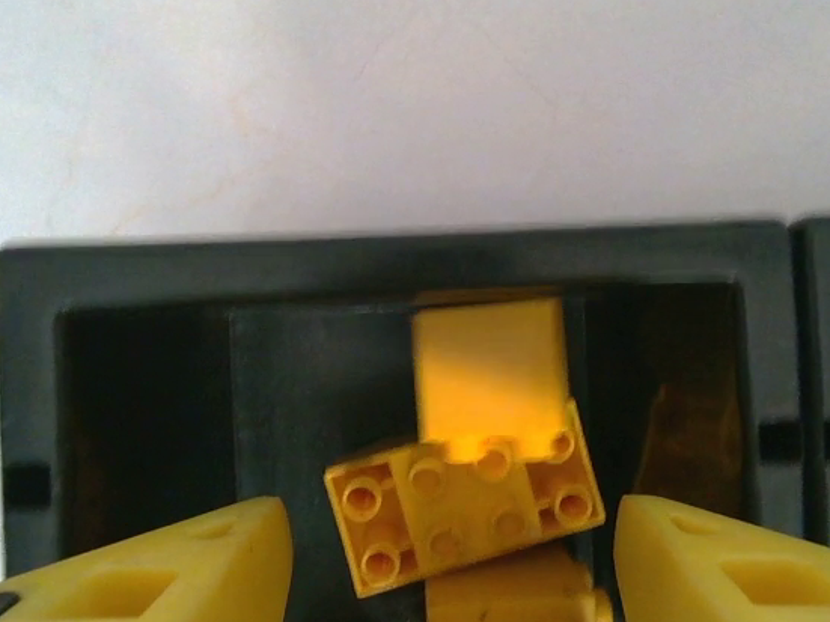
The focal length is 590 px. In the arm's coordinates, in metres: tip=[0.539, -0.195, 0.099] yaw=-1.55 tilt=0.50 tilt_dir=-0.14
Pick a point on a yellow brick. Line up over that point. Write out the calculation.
Yellow brick: at (464, 508)
Spot straight below the gripper: (436, 471)
Offset right in the image ≈ 0.007 m
Offset up in the image ≈ -0.008 m
Image right, in the arm's axes = (cos(yaw), sin(yaw)) = (cos(-1.55), sin(-1.55)) = (0.021, -1.000)
Image up, in the arm's axes = (-sin(yaw), cos(yaw)) = (1.000, 0.021)
Move = offset right · image right + offset up · image up = 0.007 · (0.021, -1.000) + (-0.008) · (1.000, 0.021) = (-0.008, -0.007) m
Target = tip + move = (0.539, -0.195) + (-0.008, -0.007) = (0.531, -0.202) m
Length of the move = √((-0.008)² + (-0.007)²) = 0.011 m
Lined up before moving (within 0.02 m)? 0.011 < 0.02, so yes
